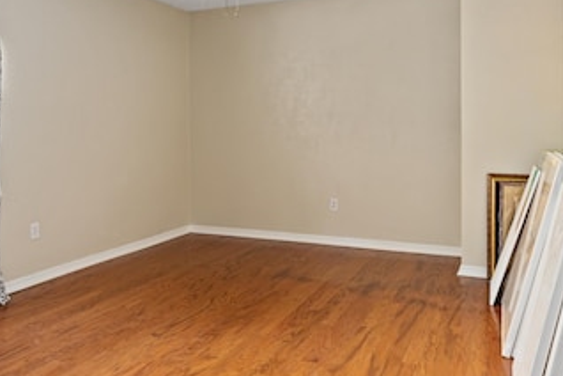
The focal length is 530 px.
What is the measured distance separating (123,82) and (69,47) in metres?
0.72

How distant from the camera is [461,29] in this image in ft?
14.1

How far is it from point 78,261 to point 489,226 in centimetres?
338

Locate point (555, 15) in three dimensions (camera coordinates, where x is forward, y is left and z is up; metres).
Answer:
(3.81, -2.03, 1.29)

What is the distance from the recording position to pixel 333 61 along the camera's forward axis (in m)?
5.27

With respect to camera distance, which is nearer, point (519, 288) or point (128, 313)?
point (519, 288)

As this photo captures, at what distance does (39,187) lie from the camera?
13.8ft

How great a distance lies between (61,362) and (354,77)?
3613mm

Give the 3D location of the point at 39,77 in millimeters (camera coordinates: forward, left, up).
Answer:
(4067, 1887, 874)

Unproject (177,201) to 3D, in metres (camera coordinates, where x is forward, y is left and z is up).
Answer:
(5.95, 1.15, -0.13)

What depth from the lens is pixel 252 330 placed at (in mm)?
3283

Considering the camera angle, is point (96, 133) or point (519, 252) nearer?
point (519, 252)

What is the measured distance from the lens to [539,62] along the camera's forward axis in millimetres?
3894

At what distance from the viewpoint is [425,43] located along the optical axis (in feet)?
15.9

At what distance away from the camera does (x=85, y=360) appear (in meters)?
2.89

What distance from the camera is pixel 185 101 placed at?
5954 mm

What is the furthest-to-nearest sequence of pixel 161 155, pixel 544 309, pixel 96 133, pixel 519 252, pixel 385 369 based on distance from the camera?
1. pixel 161 155
2. pixel 96 133
3. pixel 519 252
4. pixel 385 369
5. pixel 544 309

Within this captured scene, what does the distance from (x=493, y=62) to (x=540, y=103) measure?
0.47 meters

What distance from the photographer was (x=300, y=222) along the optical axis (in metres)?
5.65

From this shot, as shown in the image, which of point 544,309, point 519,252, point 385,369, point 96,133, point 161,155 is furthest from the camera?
point 161,155

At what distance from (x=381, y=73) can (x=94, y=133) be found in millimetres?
2751

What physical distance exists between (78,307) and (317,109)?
2949mm

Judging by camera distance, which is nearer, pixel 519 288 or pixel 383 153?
pixel 519 288
